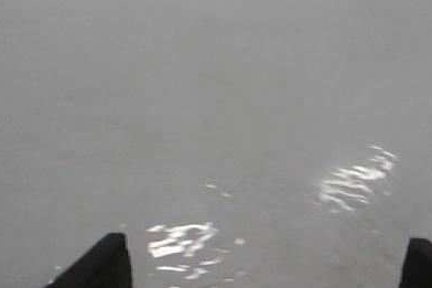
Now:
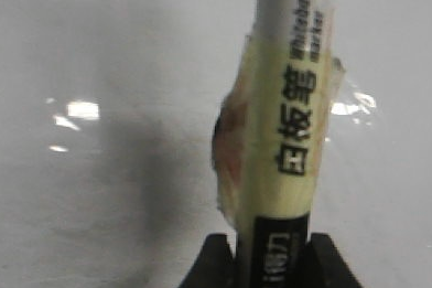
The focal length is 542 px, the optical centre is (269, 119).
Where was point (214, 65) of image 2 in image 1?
[268, 158]
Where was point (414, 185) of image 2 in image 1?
[430, 194]
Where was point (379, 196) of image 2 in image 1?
[407, 209]
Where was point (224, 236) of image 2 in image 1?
on the gripper
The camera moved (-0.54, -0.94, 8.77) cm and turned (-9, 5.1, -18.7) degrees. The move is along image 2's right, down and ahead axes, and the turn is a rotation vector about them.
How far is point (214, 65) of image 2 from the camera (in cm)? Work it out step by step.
Match in image 1: (268, 158)
Lens distortion: small
With the camera's turn undone = (268, 158) rotated by (9, -5.1, 18.7) degrees = (222, 64)
Shift in x = 222 - 214 = 8 px, too small to triangulate
Depth: about 15.8 cm
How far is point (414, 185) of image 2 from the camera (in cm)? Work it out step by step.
Match in image 1: (430, 194)
Lens distortion: small
With the camera's turn undone = (430, 194) rotated by (9, -5.1, 18.7) degrees = (360, 147)
Shift in x = 360 - 414 = -54 px
Pixels from centre = 360 - 269 = 91 px
Depth = (focal length * move right - pixels from centre * move ahead) / shift = (542 * (-0.54) - 91 * 8.77) / (-54) = (-292.68 - 798.07) / (-54) = -1090.75 / (-54) = 20.2 cm
